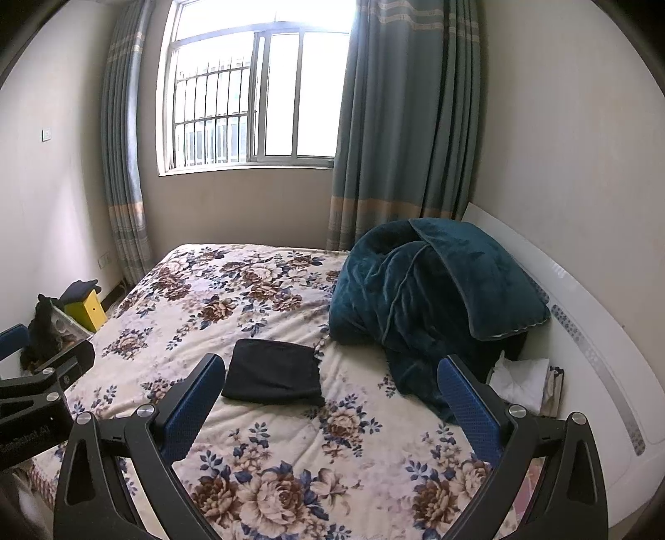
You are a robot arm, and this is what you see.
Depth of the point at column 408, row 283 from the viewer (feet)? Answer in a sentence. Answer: From the lens, the point at column 408, row 283 is about 3.3 feet away.
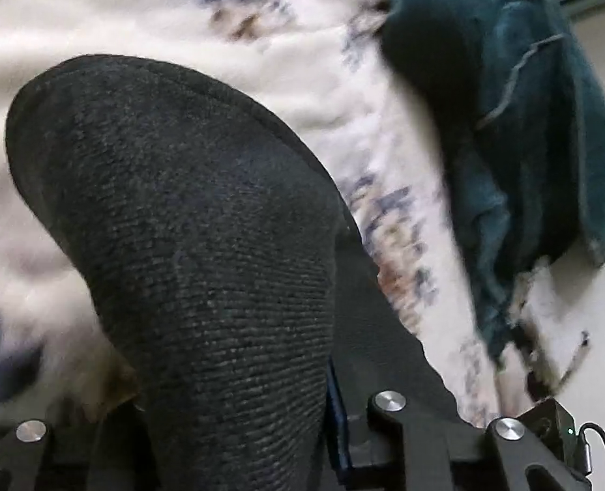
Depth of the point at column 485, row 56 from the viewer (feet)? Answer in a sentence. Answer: From the lens, the point at column 485, row 56 is about 1.6 feet away.
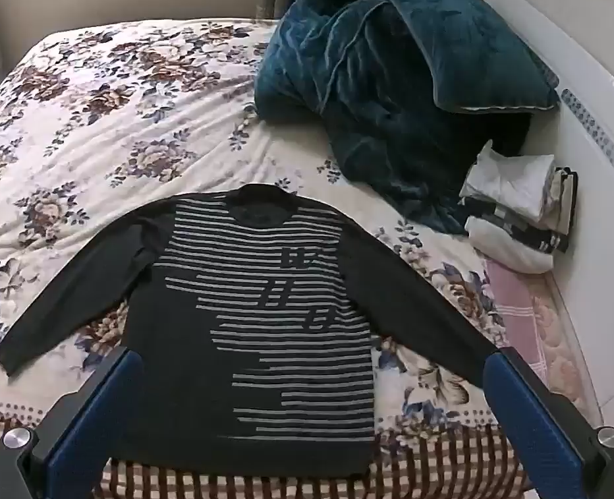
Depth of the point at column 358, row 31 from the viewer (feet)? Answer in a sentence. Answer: From the lens, the point at column 358, row 31 is about 3.1 feet away.
